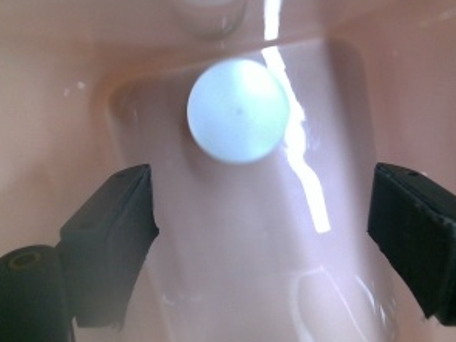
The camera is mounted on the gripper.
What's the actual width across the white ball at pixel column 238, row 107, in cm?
Best guess: 4.0 centimetres.
